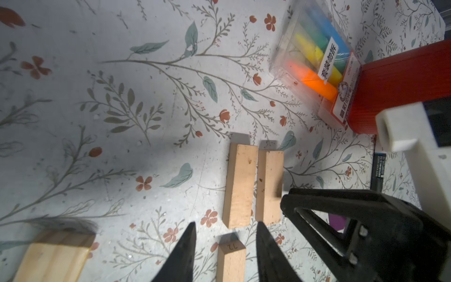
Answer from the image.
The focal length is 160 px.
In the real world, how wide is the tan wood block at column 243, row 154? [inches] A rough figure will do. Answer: 1
